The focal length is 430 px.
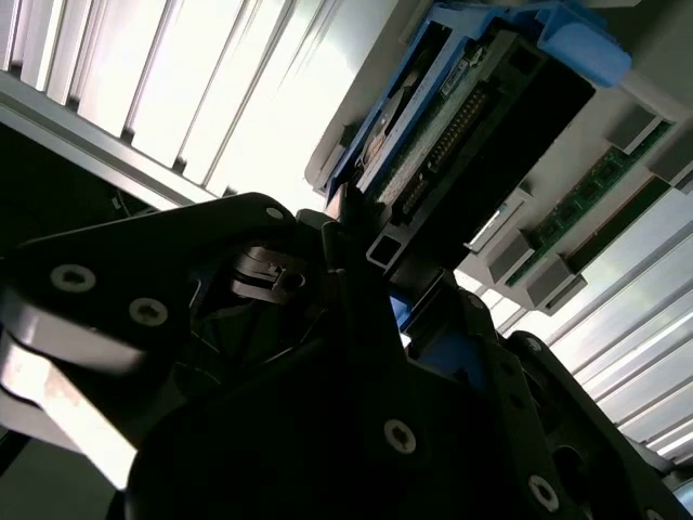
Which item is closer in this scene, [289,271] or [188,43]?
[289,271]

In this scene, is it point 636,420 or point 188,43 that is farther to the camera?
point 636,420

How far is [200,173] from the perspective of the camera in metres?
0.308

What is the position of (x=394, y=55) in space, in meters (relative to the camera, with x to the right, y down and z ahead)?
(0.029, -0.119, 0.252)

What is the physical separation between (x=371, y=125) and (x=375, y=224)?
103mm

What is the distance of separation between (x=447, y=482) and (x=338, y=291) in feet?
0.136

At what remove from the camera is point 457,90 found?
118 mm

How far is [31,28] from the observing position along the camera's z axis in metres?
0.268

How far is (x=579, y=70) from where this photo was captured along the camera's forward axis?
10.0 centimetres

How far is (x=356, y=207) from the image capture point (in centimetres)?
15.1

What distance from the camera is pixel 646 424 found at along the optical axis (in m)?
0.389

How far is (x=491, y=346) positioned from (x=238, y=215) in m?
0.069

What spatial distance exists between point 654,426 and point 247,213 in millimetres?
449

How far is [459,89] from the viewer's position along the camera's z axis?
11.8 cm

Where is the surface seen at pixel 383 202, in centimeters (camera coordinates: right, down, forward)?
(1.2, -1.8, 13.5)

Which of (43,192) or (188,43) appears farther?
(43,192)

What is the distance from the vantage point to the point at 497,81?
0.104 meters

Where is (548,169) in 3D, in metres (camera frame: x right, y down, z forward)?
(0.130, -0.057, 0.273)

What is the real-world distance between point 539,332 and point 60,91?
1.302 feet

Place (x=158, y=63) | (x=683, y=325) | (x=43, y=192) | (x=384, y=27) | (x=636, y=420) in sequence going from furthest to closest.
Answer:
(x=43, y=192), (x=636, y=420), (x=683, y=325), (x=158, y=63), (x=384, y=27)

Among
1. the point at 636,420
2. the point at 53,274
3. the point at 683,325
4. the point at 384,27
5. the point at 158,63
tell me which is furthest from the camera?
the point at 636,420

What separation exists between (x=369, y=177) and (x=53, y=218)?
1406mm

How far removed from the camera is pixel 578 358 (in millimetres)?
359
